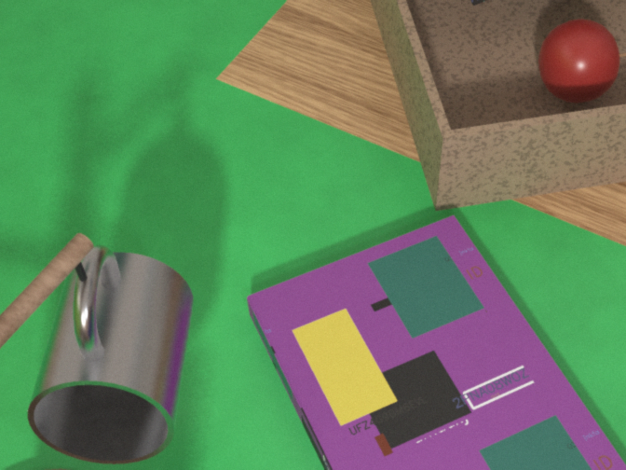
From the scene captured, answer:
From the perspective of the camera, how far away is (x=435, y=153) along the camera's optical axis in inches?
25.21

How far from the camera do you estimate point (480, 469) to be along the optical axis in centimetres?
53.1

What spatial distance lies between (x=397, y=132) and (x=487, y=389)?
23.3 cm

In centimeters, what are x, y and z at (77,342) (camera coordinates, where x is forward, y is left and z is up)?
(42.9, 10.6, -4.8)

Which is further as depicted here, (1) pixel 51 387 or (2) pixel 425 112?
(2) pixel 425 112

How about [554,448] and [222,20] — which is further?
[222,20]

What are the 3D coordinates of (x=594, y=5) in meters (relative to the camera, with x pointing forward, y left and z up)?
(0.790, -0.236, 0.193)

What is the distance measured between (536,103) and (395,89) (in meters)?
0.109

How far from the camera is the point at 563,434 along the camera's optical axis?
1.778 ft

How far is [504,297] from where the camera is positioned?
0.599m

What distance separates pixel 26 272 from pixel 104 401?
18.4 cm

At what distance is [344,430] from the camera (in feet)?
1.801

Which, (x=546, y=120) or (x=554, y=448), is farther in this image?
(x=546, y=120)

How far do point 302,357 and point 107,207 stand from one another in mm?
199

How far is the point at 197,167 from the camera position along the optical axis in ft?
2.308

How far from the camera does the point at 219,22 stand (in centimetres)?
79.9

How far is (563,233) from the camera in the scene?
65.4 cm
